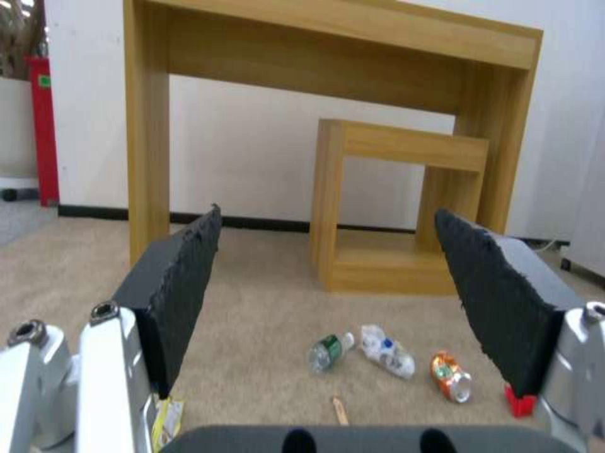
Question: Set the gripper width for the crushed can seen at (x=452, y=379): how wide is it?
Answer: 0.069 m

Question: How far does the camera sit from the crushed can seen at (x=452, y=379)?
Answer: 0.715 m

